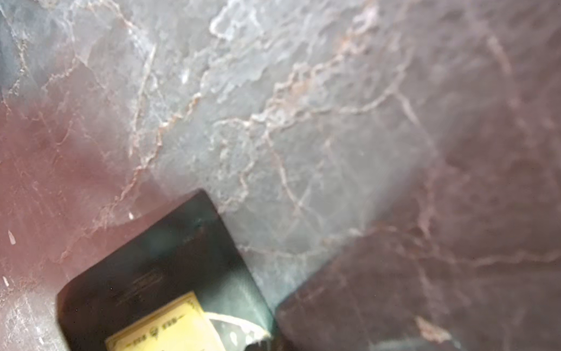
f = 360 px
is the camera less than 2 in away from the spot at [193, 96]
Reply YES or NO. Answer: NO.
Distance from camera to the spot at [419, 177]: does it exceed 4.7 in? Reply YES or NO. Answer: NO.
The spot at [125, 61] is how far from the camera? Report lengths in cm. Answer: 10.1 cm.
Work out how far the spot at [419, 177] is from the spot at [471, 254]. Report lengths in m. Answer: 0.015 m.
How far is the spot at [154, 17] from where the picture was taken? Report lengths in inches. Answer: 3.5 in.
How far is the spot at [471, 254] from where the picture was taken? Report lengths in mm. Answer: 65 mm.
